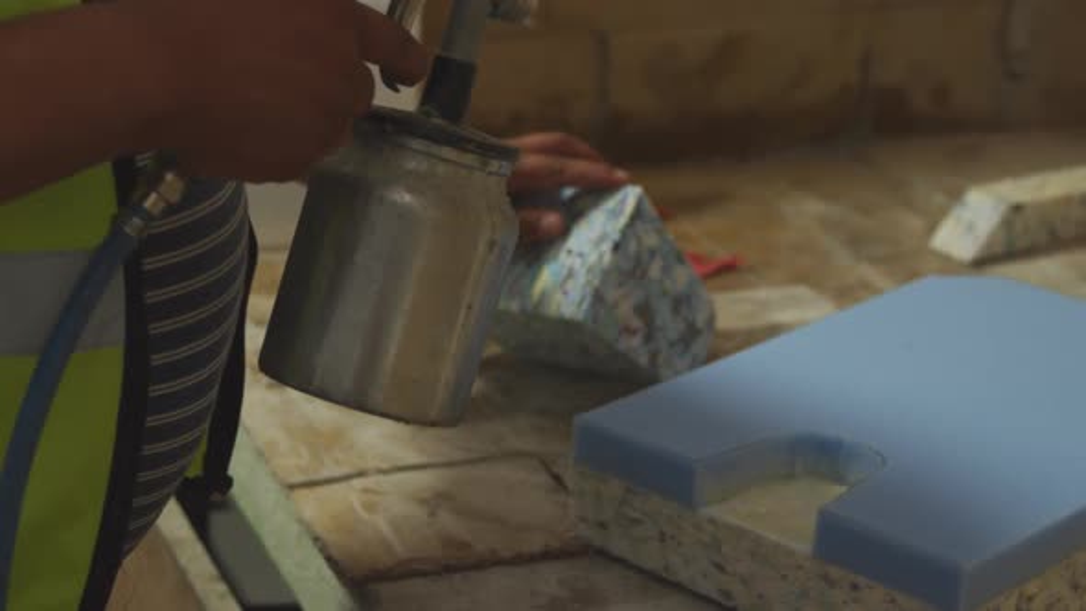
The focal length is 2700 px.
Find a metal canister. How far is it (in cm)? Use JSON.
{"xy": [396, 271], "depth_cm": 121.9}
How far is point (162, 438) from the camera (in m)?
1.25
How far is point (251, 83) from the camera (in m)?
1.14
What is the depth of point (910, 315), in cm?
152.9
